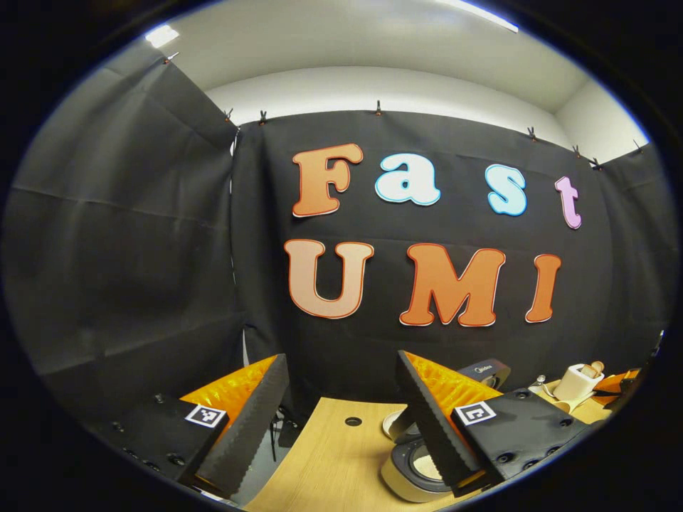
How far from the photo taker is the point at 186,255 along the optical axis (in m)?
0.625

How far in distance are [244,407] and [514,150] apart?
1.210m

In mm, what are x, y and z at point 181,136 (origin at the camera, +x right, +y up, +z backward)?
(-558, 481, -548)

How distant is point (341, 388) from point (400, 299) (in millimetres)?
531

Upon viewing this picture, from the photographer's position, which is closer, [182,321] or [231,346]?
[182,321]

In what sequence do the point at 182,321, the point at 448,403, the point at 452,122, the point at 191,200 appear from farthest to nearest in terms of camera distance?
the point at 452,122 → the point at 191,200 → the point at 182,321 → the point at 448,403

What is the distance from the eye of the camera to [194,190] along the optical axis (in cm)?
67.3

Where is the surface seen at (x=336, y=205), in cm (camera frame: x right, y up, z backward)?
(-1.7, 21.5, -83.8)

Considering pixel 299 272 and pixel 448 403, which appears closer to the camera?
pixel 448 403

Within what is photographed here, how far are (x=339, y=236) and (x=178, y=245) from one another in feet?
1.863

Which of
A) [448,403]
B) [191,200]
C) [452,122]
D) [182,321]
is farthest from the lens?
[452,122]

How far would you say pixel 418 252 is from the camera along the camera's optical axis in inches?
29.80

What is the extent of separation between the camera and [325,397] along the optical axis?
884 mm

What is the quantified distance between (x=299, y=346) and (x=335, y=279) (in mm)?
380

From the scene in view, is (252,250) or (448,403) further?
(252,250)

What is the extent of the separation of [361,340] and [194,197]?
0.868 metres

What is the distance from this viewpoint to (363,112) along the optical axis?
844 millimetres

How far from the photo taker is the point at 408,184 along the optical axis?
78.8 centimetres

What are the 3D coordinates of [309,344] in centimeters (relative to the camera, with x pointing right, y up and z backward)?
(-13.3, -41.8, -87.3)

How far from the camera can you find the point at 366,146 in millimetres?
830

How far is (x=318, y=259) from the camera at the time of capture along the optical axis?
0.850 metres

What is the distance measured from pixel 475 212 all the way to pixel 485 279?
0.277 m

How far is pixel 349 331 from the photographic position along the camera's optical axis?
81.9 cm
